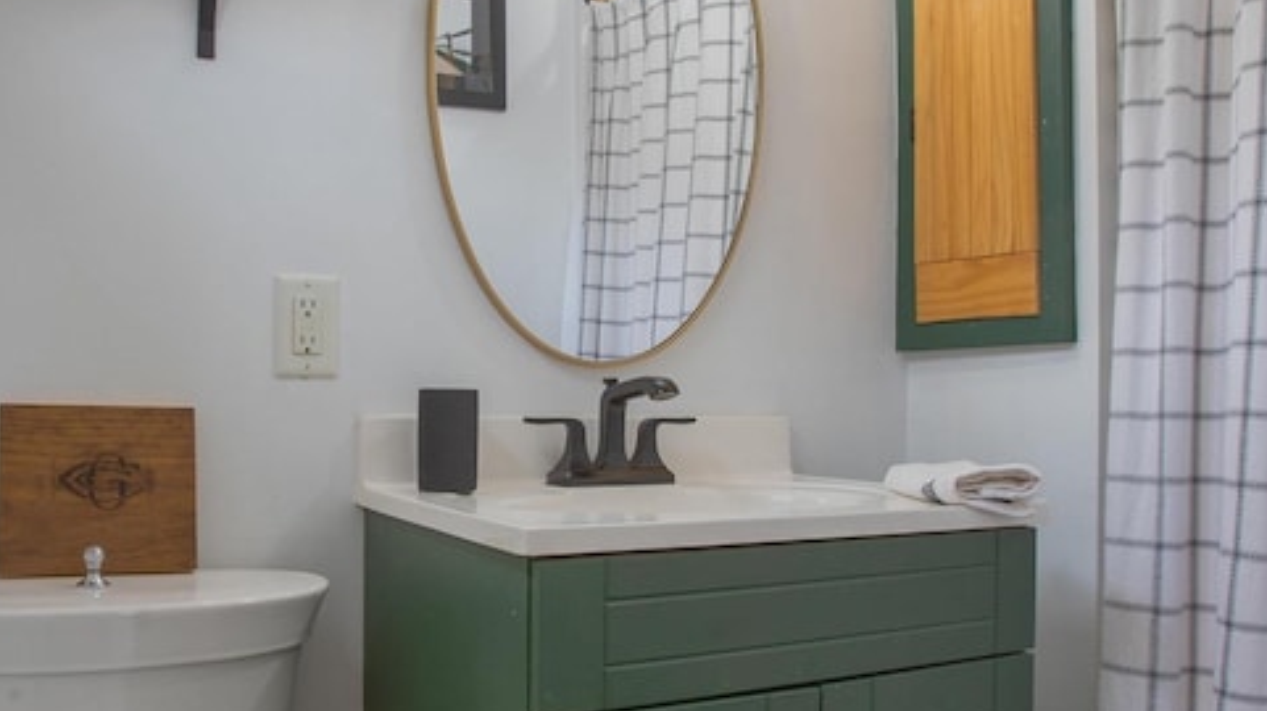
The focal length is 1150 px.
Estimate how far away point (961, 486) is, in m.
1.357
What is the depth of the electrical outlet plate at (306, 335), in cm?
149.1
